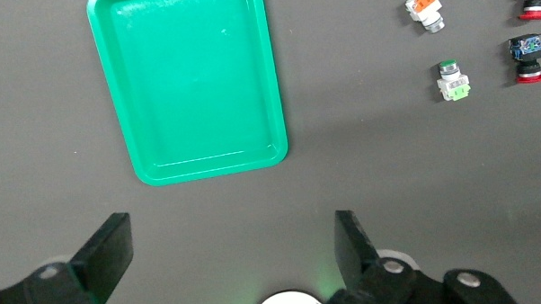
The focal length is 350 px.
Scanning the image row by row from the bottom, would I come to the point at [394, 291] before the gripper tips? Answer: Yes
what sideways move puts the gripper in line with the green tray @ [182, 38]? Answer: 109 mm left
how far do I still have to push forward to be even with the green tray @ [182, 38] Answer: About 411 mm
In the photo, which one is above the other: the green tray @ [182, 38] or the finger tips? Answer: The green tray @ [182, 38]
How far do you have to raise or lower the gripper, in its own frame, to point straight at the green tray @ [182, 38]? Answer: 131 mm up
